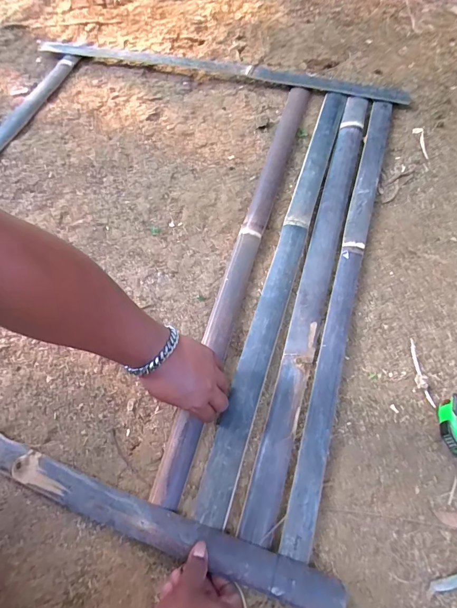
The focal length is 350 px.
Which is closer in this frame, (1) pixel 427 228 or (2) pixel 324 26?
(1) pixel 427 228

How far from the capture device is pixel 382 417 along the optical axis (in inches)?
19.08

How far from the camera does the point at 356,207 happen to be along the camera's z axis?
619 mm

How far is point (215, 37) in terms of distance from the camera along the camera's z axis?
2.916 ft

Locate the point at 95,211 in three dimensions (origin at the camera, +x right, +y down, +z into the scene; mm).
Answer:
(-250, -174, 658)

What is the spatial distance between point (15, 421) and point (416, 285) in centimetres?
64.3

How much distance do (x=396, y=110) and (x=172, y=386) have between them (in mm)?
719

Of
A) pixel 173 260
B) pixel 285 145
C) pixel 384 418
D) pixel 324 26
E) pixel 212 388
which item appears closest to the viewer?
pixel 212 388

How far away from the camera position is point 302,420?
493mm

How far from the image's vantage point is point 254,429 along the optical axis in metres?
0.49

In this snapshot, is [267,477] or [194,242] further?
[194,242]

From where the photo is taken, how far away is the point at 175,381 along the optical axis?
0.41 m

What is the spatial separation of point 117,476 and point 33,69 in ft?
3.23

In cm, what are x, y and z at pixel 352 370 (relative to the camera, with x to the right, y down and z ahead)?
(18.1, 9.8, 51.5)

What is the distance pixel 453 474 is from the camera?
45.4 centimetres

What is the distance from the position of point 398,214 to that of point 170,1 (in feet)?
2.90

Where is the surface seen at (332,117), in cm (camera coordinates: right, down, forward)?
(21.2, -38.0, 71.4)

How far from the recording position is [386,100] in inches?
28.74

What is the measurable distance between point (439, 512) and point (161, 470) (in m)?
0.36

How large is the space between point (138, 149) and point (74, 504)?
63.9cm

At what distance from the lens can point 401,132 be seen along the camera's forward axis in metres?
0.70

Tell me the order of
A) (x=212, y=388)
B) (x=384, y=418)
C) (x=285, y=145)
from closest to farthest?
1. (x=212, y=388)
2. (x=384, y=418)
3. (x=285, y=145)

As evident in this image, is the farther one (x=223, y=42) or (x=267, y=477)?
(x=223, y=42)
